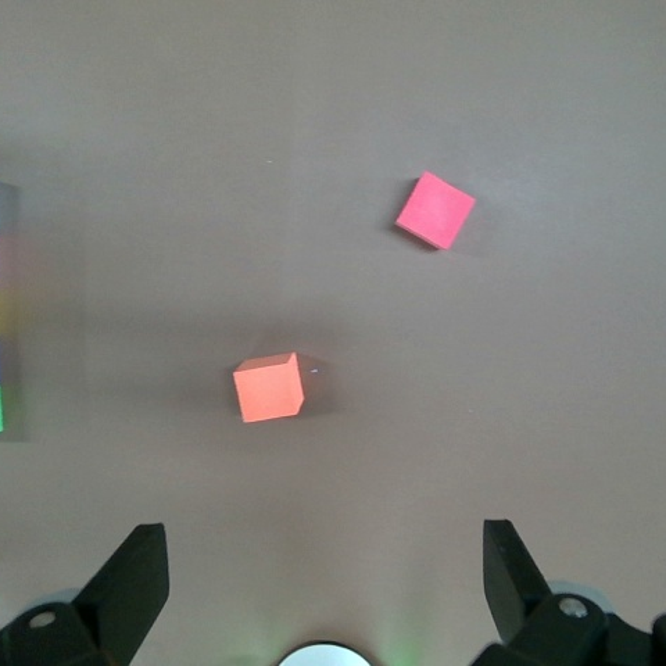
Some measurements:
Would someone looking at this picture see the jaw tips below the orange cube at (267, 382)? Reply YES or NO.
YES
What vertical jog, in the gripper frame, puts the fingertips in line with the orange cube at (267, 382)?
41 mm down
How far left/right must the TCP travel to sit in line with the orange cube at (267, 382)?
89 mm left
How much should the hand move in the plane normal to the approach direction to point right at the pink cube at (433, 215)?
90 mm right, 137 mm up
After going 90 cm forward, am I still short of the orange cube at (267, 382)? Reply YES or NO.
NO
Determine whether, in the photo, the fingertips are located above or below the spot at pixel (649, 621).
above
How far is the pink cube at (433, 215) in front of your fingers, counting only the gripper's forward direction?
~416 mm
